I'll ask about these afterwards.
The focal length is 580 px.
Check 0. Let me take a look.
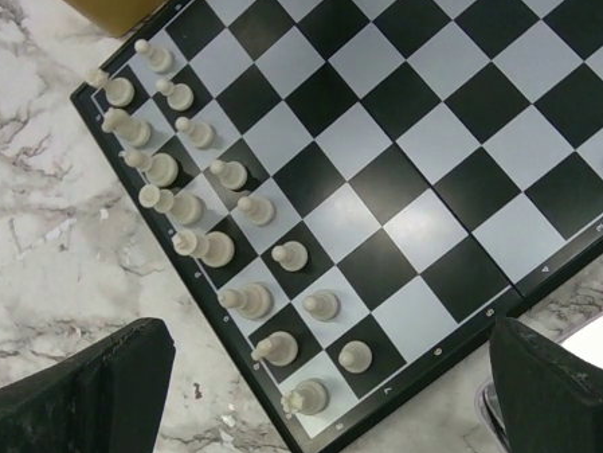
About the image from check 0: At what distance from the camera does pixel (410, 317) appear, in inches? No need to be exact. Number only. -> 11
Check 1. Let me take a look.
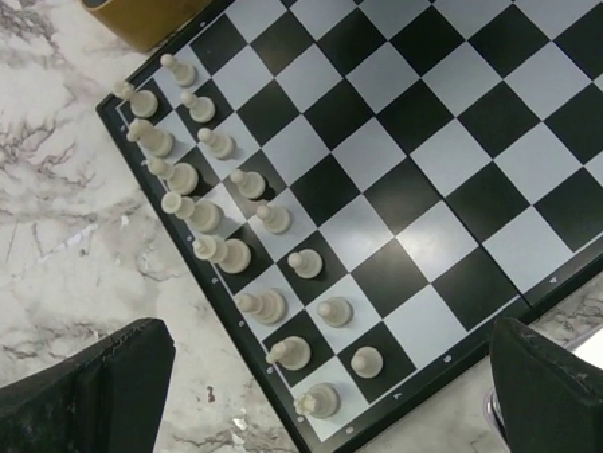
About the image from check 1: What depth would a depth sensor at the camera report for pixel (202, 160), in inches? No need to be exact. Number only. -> 14
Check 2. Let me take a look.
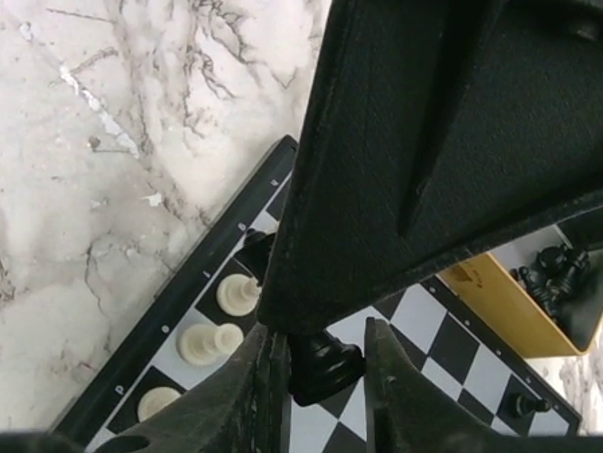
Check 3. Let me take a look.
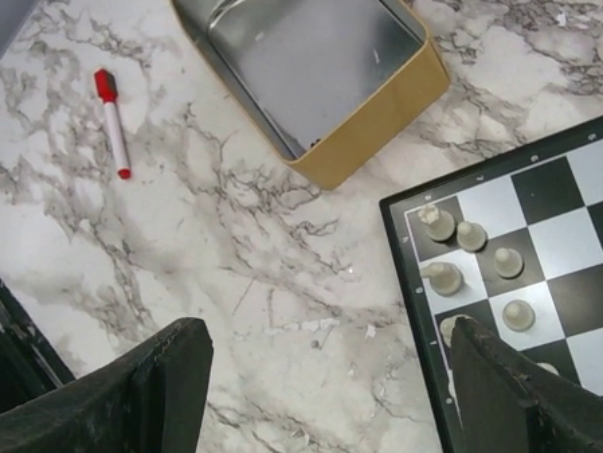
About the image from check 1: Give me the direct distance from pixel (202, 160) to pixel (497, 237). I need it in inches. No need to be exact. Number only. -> 7
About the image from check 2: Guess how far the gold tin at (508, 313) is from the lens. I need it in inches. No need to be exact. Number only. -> 14
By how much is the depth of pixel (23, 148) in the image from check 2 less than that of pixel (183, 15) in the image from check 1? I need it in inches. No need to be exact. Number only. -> 6
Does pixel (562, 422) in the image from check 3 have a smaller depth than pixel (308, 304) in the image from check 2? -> yes
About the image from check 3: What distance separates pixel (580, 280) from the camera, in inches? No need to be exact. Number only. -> 11
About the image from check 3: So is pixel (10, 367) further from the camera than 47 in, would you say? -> no
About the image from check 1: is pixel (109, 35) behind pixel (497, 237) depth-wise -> yes
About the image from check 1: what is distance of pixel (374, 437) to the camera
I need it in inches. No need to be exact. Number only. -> 12
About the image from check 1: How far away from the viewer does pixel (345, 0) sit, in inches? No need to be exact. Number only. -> 14
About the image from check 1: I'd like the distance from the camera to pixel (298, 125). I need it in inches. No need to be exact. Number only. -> 14
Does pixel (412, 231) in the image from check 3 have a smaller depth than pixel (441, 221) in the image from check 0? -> no
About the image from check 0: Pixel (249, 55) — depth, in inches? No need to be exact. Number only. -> 14
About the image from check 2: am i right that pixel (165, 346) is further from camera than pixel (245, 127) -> no
